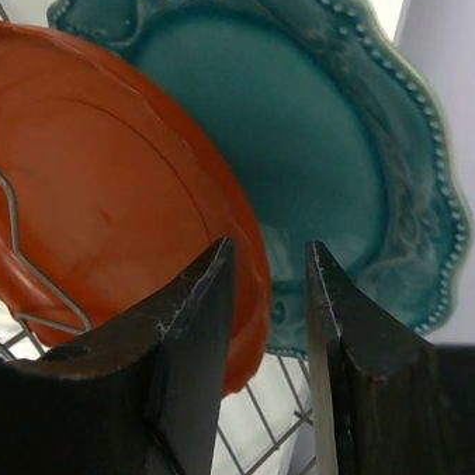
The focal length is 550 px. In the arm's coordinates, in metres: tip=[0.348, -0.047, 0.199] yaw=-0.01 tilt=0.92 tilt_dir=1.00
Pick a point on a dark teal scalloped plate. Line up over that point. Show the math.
Dark teal scalloped plate: pixel (319, 115)
Spot straight below the gripper: (189, 220)
Gap right in the picture ≈ 0.045 m
Gap up in the picture ≈ 0.036 m
Picture right, in the arm's axes = (cos(yaw), sin(yaw)) = (cos(-0.01), sin(-0.01)) = (1.000, -0.010)
Picture up, in the arm's axes = (-sin(yaw), cos(yaw)) = (0.010, 1.000)
Move = gap right × picture right + gap up × picture up = 0.045 × (1.000, -0.010) + 0.036 × (0.010, 1.000) = (0.045, 0.036) m
New position = tip + move = (0.348, -0.047) + (0.045, 0.036) = (0.393, -0.011) m
Distance to move = √(0.045² + 0.036²) = 0.058 m
Already lined up (within 0.02 m)? 0.058 ≥ 0.02, so no
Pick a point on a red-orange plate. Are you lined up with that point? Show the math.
Red-orange plate: pixel (66, 172)
Spot straight below the gripper: (189, 220)
Gap right in the picture ≈ -0.029 m
Gap up in the picture ≈ 0.015 m
Picture right, in the arm's axes = (cos(yaw), sin(yaw)) = (cos(-0.01), sin(-0.01)) = (1.000, -0.010)
Picture up, in the arm's axes = (-sin(yaw), cos(yaw)) = (0.010, 1.000)
Move = gap right × picture right + gap up × picture up = -0.029 × (1.000, -0.010) + 0.015 × (0.010, 1.000) = (-0.029, 0.015) m
New position = tip + move = (0.348, -0.047) + (-0.029, 0.015) = (0.319, -0.032) m
Distance to move = √((-0.029)² + 0.015²) = 0.033 m
Lined up (within 0.02 m)? 0.033 ≥ 0.02, so no
